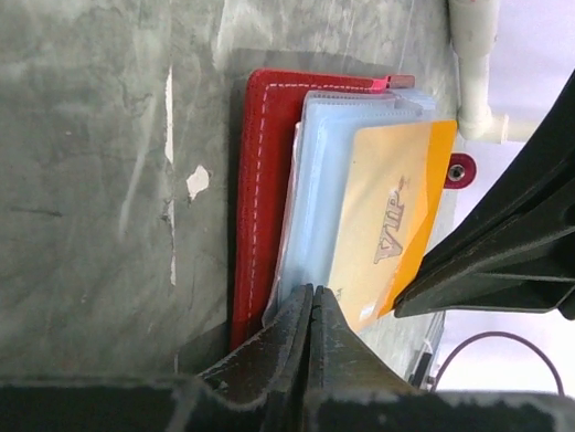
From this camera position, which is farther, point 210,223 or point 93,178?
point 210,223

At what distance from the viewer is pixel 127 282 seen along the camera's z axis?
87 mm

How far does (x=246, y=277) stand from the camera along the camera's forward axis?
11.7cm

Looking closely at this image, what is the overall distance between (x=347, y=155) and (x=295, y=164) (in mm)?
19

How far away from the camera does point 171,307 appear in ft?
0.325

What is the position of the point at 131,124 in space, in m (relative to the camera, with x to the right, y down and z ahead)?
(-0.025, -0.015, 0.082)

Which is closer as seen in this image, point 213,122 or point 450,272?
point 213,122

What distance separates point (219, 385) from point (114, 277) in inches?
1.03

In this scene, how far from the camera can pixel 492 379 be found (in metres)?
0.734

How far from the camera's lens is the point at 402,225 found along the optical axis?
0.556 ft

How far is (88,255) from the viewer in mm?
78

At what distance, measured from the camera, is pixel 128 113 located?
0.267 ft

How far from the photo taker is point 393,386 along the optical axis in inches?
2.86

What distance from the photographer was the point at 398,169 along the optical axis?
0.152 m

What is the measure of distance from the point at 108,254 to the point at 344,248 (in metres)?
0.079

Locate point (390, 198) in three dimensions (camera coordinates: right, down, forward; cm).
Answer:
(3.4, -0.6, 15.5)

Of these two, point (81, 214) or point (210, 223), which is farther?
point (210, 223)

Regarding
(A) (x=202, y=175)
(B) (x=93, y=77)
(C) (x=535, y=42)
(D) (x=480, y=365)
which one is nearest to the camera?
(B) (x=93, y=77)

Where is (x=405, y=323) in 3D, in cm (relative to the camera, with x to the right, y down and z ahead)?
(10.0, 9.0, 38.9)

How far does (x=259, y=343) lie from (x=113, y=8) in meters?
0.063

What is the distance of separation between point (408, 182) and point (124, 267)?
10.4cm

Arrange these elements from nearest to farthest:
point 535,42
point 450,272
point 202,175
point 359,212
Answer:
point 202,175 → point 359,212 → point 450,272 → point 535,42

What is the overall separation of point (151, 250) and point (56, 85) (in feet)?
0.110
